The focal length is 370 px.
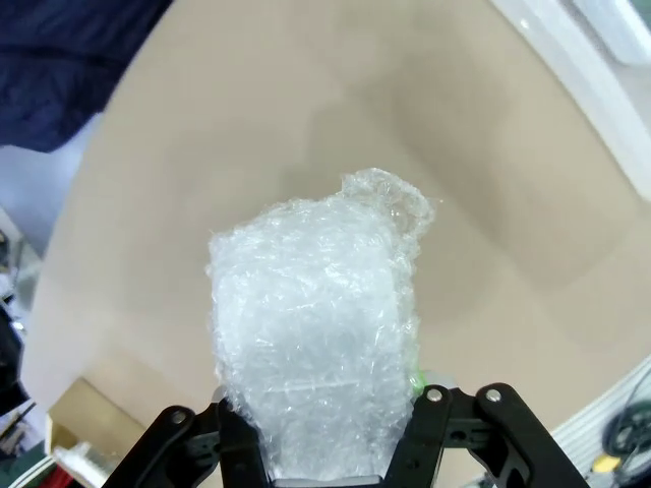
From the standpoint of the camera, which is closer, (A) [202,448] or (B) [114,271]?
(A) [202,448]

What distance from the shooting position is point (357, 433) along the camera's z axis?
0.093 metres

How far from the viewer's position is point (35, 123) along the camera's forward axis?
0.978ft

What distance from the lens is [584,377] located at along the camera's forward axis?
1.033ft

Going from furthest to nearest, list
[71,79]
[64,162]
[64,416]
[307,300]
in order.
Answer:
[64,162] → [64,416] → [71,79] → [307,300]

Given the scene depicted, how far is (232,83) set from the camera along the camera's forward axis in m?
0.263

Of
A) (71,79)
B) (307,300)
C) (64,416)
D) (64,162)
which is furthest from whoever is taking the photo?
(64,162)

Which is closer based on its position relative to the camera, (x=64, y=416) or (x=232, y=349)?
(x=232, y=349)

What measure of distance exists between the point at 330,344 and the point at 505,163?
230 millimetres

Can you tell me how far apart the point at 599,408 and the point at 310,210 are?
2.247ft

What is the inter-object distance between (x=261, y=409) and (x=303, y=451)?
1.8 centimetres

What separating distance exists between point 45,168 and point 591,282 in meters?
1.968

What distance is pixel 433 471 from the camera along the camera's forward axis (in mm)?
73

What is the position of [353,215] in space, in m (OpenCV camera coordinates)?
(0.007, -0.009, 0.101)

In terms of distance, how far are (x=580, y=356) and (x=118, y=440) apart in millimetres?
580

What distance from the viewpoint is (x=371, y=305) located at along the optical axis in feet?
0.296

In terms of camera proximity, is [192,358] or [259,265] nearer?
[259,265]

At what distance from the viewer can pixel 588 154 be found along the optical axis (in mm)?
237

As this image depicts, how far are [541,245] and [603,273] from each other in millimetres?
78

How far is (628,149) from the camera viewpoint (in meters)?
0.224

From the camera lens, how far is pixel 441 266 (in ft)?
0.965

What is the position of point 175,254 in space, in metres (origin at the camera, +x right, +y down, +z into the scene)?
(-0.145, 0.005, 0.329)

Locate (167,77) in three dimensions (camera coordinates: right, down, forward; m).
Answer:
(-0.136, -0.145, 0.268)
